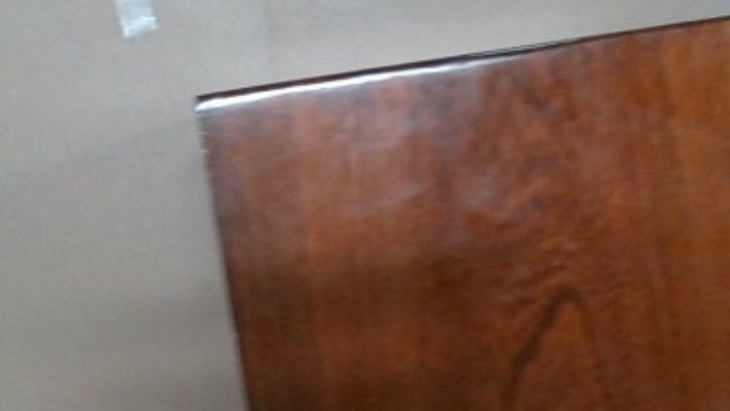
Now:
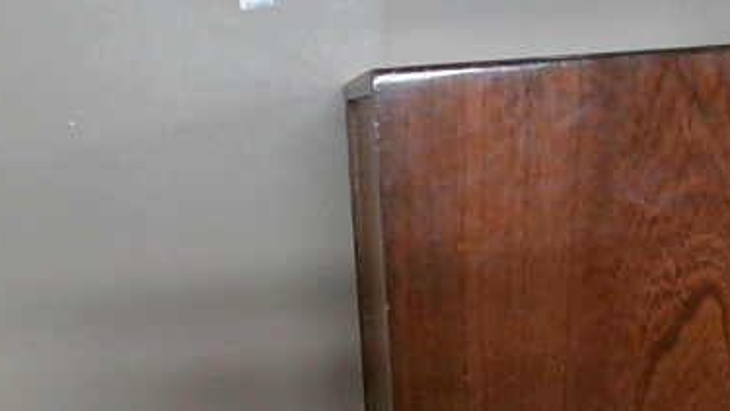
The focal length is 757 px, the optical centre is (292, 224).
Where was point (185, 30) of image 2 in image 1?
[71, 62]
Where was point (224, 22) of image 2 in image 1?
[109, 51]
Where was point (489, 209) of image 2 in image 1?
[329, 228]
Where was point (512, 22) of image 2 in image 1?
[400, 27]
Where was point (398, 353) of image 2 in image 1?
[251, 382]
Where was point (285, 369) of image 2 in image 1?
[202, 394]
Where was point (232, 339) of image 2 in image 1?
[146, 369]
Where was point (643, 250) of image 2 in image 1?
[493, 258]
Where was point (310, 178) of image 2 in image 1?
[210, 200]
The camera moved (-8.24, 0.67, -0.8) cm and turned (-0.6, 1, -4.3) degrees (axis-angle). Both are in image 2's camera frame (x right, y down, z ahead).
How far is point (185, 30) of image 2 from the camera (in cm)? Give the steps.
In image 1: (71, 62)
Lens distortion: small
Corrected for the turn = (71, 62) rotated by (0.6, -1, 4.3) degrees = (69, 36)
Disparity in x = 69 - 185 = -116 px
Pixels from centre = 69 - 292 = -223 px
Depth = (focal length * move right - pixels from centre * move ahead) / disparity = (757 * (-8.24) - (-223) * (-0.8)) / (-116) = (-6237.68 - 178.4) / (-116) = -6416.08 / (-116) = 55.3 cm
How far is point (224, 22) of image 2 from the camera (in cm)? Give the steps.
In image 1: (109, 51)
Lens distortion: small
Corrected for the turn = (109, 51) rotated by (0.6, -1, 4.3) degrees = (108, 28)
Disparity in x = 108 - 224 = -116 px
Pixels from centre = 108 - 292 = -184 px
Depth = (focal length * move right - pixels from centre * move ahead) / disparity = (757 * (-8.24) - (-184) * (-0.8)) / (-116) = (-6237.68 - 147.2) / (-116) = -6384.88 / (-116) = 55.0 cm
